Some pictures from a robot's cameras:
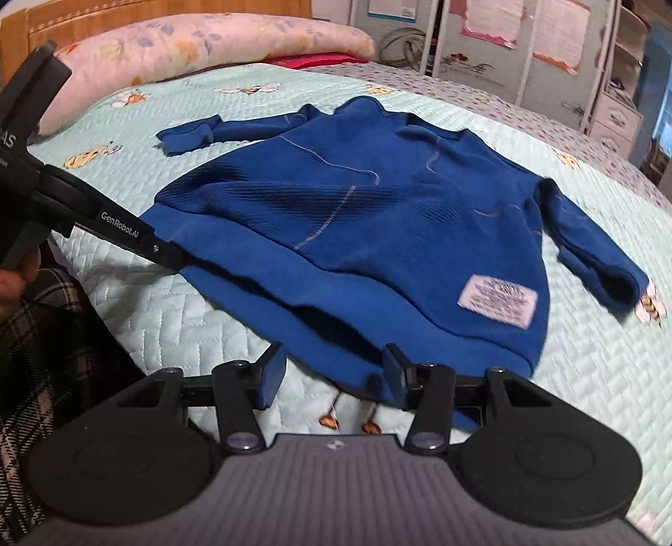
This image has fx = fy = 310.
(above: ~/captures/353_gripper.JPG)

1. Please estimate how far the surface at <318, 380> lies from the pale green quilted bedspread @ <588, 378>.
8.4 in
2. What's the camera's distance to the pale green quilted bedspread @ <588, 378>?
7.1 in
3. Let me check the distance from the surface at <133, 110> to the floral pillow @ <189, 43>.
13.9 in
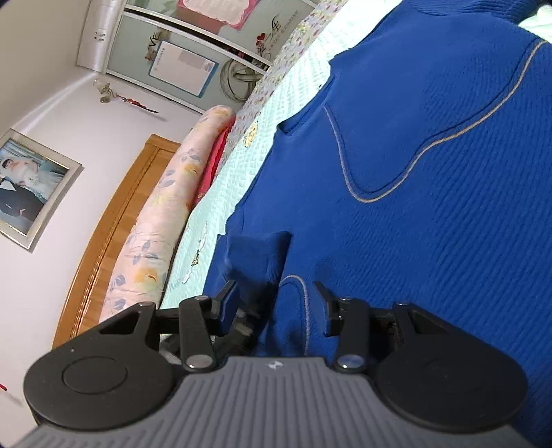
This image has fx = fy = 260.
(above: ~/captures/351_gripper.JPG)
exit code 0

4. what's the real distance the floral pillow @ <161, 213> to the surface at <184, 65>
71.5 in
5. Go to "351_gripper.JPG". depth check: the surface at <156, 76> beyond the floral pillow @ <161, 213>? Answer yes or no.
yes
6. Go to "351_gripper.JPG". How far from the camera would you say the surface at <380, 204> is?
5.7 in
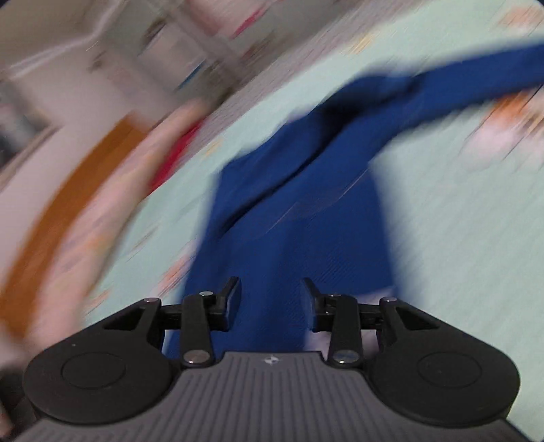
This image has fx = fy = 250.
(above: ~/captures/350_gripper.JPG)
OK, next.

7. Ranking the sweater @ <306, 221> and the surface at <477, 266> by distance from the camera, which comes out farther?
the sweater @ <306, 221>
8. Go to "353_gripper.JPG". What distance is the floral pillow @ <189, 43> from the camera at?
27.3 in
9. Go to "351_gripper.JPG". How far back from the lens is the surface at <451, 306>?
3.1 in
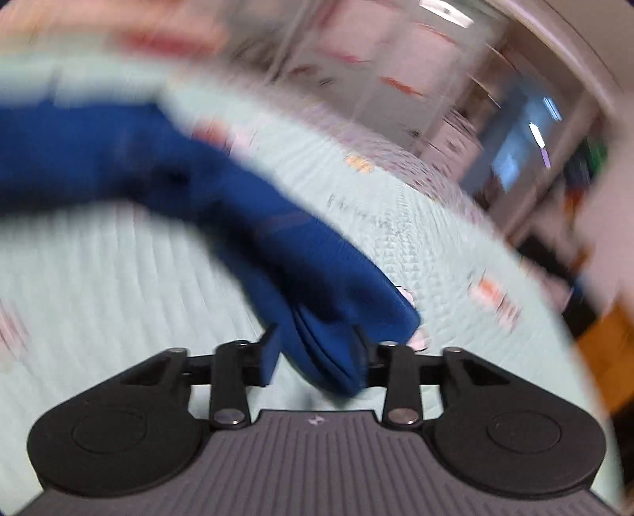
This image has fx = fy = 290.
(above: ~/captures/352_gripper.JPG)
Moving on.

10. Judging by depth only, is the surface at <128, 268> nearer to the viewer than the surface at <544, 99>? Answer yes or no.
yes
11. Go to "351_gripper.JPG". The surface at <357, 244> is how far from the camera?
6.0 in
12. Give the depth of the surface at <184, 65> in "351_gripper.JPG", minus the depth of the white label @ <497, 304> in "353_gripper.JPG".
69.9 in
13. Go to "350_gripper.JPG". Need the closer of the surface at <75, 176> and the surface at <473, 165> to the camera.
the surface at <473, 165>
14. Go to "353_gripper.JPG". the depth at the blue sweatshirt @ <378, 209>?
10.9 in
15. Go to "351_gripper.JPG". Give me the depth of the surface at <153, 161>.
63.8 in
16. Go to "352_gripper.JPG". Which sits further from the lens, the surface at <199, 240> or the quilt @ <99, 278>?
the surface at <199, 240>
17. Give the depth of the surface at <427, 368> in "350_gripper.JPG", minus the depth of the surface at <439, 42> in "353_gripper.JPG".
-70.3 in
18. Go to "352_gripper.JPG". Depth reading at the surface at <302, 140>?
23.4 in
